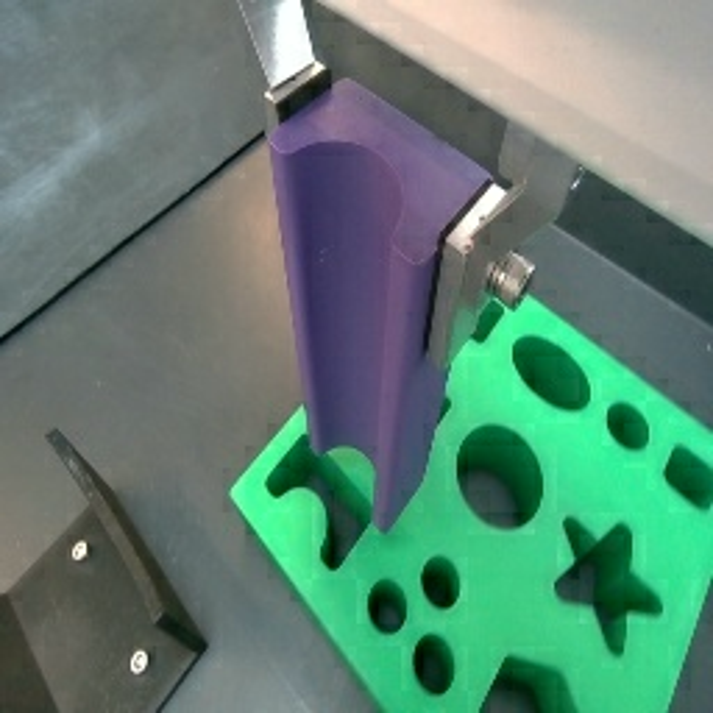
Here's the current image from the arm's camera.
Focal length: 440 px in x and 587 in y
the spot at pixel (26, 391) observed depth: 37 centimeters
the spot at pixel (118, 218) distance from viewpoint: 44 centimeters
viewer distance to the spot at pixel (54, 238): 41 centimeters
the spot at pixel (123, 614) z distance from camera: 28 centimeters
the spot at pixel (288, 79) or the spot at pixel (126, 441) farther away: the spot at pixel (126, 441)
